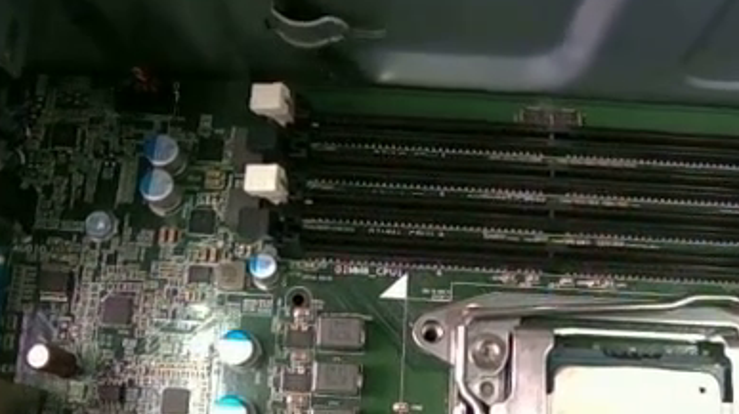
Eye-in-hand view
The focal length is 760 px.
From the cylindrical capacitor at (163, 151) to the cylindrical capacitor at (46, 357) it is 5 centimeters.
